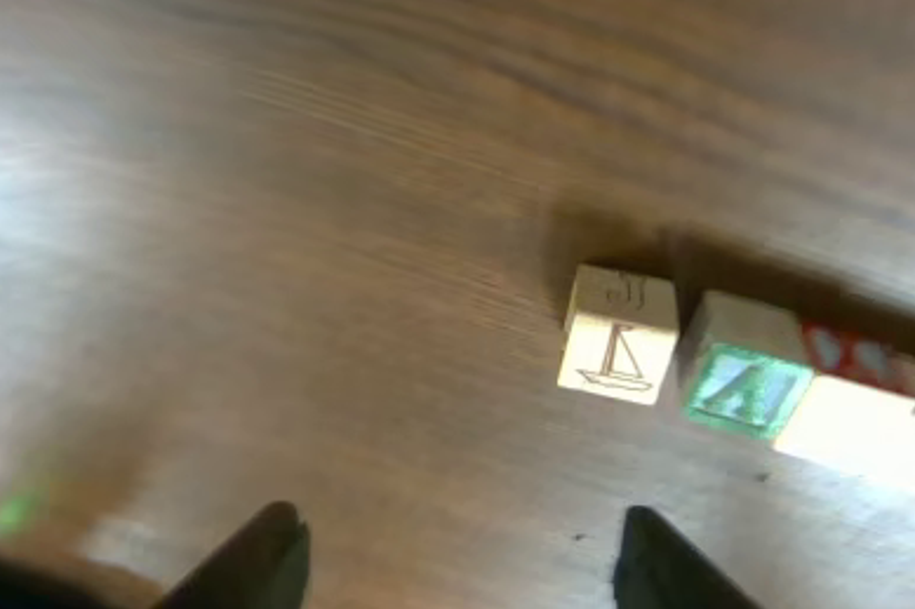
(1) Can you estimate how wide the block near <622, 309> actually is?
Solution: 3.2 centimetres
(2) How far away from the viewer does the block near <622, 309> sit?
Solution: 22.8 centimetres
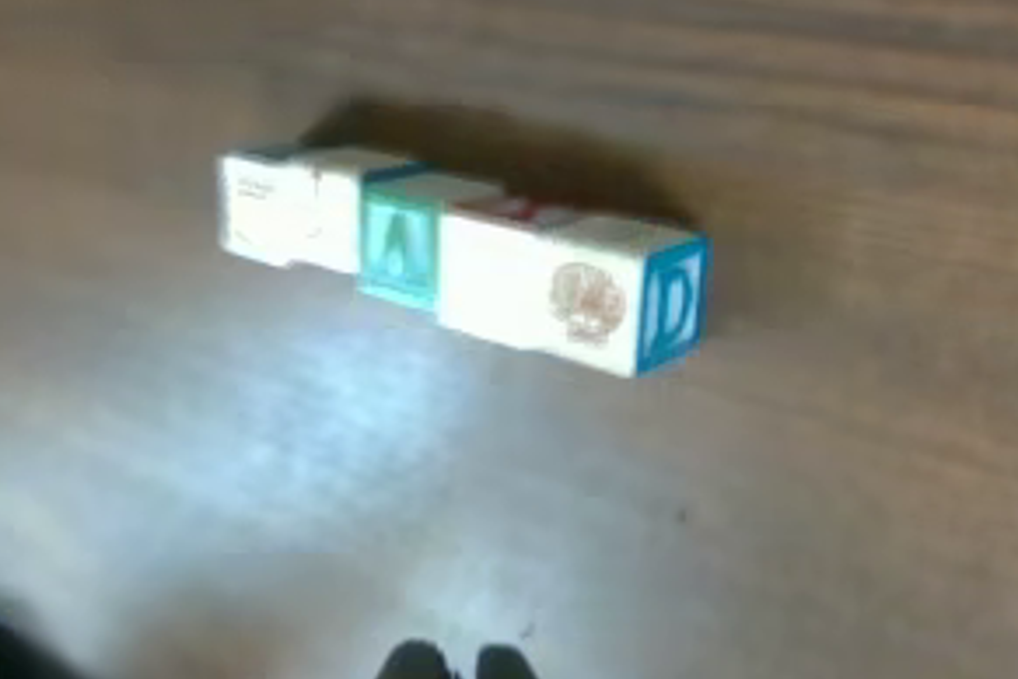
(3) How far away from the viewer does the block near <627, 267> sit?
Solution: 25.8 centimetres
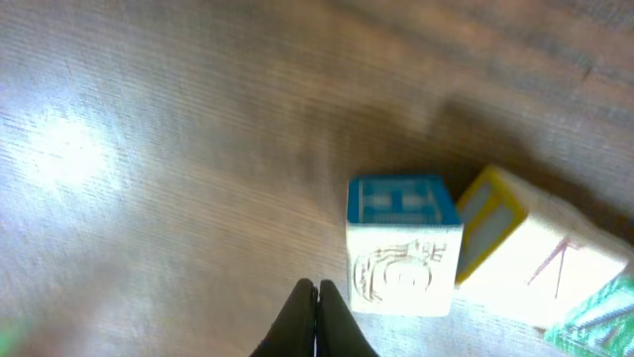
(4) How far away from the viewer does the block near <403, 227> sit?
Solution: 8.3 centimetres
